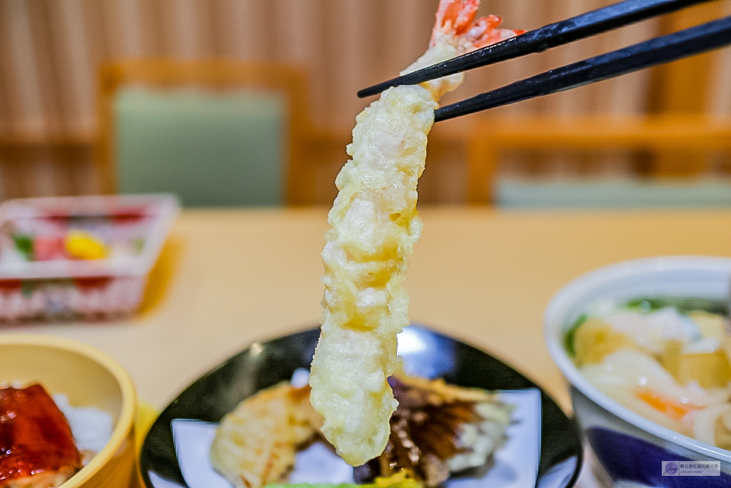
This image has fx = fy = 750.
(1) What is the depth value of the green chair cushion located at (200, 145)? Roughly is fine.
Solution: Roughly 5 feet.
